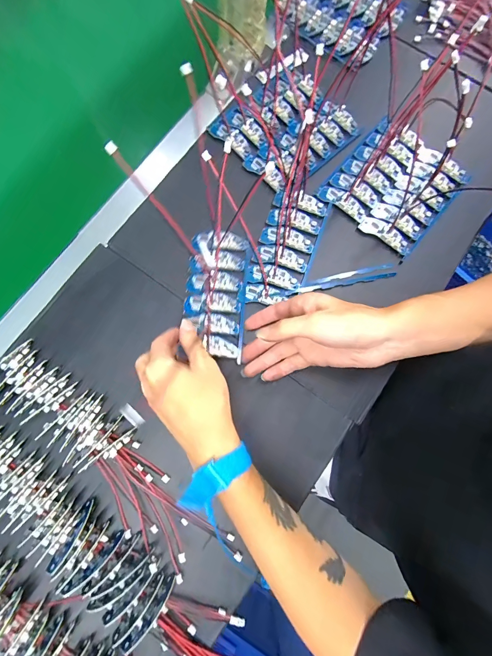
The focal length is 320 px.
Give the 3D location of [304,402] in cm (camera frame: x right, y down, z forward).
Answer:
(6.6, 8.4, 36.0)

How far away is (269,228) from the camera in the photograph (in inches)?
15.44

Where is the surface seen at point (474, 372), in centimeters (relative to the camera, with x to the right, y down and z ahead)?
(22.2, 4.3, 31.0)

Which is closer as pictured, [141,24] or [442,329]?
[442,329]

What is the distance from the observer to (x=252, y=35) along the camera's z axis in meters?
0.389

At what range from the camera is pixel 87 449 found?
0.326m

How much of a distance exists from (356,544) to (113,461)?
0.388 metres

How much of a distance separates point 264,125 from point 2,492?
1.687ft

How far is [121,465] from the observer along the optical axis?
338 mm

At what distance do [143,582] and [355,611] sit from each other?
0.192m

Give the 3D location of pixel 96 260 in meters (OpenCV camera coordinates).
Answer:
(-0.182, -0.082, 0.390)

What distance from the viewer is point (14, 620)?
0.310 meters

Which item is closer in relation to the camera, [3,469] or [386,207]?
[3,469]

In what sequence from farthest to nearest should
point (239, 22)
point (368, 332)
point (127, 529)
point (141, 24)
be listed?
point (141, 24) → point (239, 22) → point (127, 529) → point (368, 332)

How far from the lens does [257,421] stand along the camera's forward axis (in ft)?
1.176

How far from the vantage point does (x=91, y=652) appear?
0.306m

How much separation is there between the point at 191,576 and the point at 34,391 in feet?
0.827

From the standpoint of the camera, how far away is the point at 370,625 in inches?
9.22

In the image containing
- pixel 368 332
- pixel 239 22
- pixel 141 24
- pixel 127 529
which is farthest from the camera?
pixel 141 24

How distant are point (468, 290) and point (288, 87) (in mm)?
345

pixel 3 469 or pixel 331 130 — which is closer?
pixel 3 469

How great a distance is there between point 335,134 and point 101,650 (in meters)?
0.628

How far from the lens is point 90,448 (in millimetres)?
328
